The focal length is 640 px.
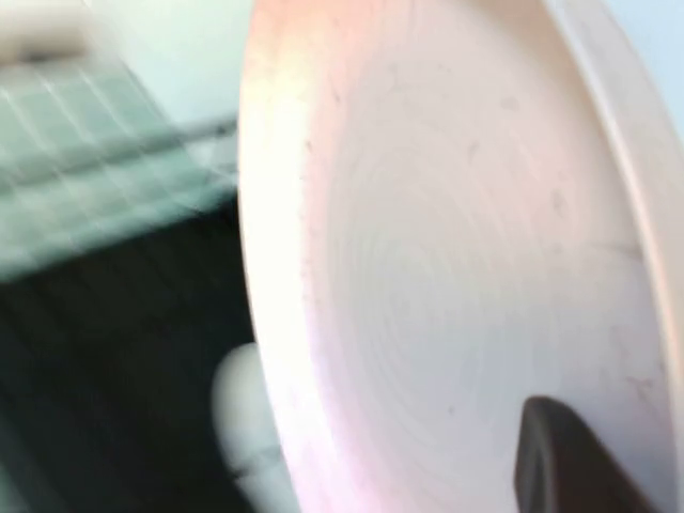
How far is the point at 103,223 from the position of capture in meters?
0.579

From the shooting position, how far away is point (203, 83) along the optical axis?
62.6cm

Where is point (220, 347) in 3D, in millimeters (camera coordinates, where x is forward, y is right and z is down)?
(535, -94, 69)

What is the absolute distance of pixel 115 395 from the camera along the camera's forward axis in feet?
1.592

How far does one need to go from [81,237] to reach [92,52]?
0.246m

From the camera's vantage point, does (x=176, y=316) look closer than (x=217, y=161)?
Yes

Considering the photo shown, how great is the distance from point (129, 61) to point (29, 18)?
4.35 inches

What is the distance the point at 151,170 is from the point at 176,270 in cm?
12.4

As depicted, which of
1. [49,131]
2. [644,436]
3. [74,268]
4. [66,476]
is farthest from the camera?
[49,131]

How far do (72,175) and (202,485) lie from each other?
31.1 centimetres

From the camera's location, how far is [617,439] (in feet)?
0.335

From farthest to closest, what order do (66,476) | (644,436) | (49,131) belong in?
(49,131) → (66,476) → (644,436)

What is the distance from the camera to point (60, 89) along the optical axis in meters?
0.653

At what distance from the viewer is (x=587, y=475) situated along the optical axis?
0.280 ft

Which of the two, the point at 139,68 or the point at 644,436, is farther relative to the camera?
the point at 139,68

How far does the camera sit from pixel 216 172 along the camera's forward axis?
25.62 inches

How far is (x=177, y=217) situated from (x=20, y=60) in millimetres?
239

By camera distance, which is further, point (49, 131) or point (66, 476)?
point (49, 131)

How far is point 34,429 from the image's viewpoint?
45.3 cm

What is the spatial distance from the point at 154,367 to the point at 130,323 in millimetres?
43

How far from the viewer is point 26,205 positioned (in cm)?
56.4

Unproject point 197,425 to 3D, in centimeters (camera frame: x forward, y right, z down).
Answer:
(49.2, -10.3, 12.3)

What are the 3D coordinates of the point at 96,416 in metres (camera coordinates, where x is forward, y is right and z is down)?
(0.472, -0.172, 0.110)
